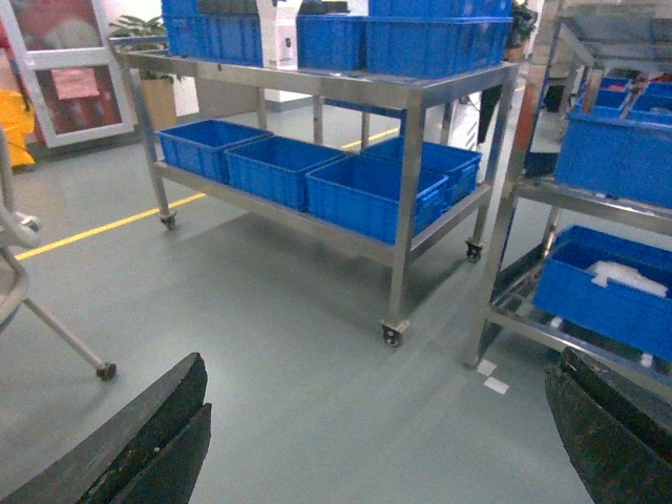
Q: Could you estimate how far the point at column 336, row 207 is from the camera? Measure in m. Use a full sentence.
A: In camera coordinates, the point at column 336, row 207 has a depth of 1.51 m.
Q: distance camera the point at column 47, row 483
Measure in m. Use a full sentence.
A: From the viewpoint of this photo, the point at column 47, row 483 is 0.07 m away.
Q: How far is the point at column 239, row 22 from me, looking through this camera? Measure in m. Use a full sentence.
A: The range from the camera to the point at column 239, row 22 is 1.55 m.
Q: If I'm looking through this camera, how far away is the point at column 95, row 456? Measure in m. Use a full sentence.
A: The camera sees the point at column 95, row 456 at a depth of 0.07 m.
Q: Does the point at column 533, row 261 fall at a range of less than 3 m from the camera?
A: Yep
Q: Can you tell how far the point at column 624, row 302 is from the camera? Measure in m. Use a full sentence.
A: The estimated depth of the point at column 624, row 302 from the camera is 1.17 m.
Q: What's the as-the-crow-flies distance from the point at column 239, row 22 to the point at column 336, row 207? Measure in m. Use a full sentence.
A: Measured point to point, the point at column 239, row 22 and the point at column 336, row 207 are 0.78 m apart.
